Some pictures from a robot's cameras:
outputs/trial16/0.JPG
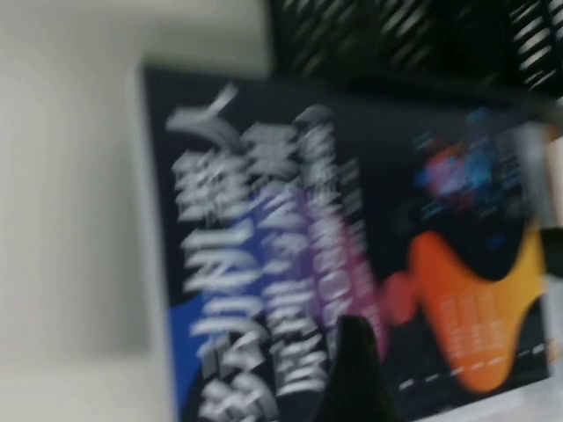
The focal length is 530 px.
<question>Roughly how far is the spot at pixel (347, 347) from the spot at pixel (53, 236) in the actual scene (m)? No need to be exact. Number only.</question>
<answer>0.23</answer>
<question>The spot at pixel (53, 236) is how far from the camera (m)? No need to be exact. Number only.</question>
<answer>0.28</answer>
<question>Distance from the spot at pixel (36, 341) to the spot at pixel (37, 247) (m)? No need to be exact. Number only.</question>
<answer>0.05</answer>
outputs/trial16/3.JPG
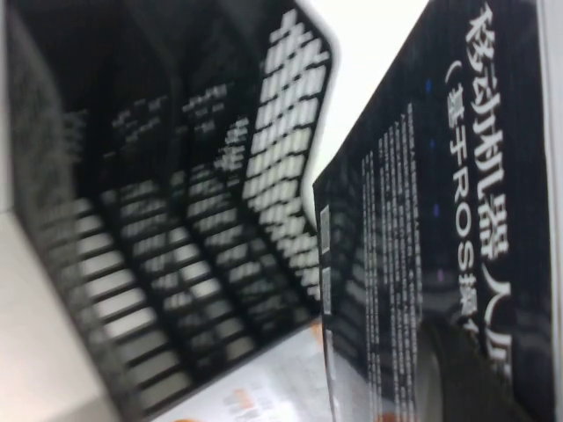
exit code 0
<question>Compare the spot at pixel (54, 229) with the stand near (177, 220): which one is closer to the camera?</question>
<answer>spot at pixel (54, 229)</answer>
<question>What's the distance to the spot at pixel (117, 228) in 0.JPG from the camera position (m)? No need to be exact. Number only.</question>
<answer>0.30</answer>
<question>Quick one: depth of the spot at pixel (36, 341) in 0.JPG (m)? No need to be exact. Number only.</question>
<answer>0.26</answer>
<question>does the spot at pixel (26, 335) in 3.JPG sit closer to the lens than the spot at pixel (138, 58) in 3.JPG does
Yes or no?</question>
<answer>no</answer>
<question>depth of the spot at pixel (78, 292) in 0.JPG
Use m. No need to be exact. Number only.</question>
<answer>0.28</answer>
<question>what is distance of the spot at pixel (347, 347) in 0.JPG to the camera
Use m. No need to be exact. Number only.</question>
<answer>0.09</answer>
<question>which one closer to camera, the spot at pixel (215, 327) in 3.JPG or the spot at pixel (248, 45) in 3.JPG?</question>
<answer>spot at pixel (248, 45) in 3.JPG</answer>
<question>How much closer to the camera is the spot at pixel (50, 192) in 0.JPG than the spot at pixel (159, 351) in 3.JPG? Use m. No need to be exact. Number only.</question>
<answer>0.24</answer>
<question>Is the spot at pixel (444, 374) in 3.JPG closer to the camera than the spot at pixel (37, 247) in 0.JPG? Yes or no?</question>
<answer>yes</answer>
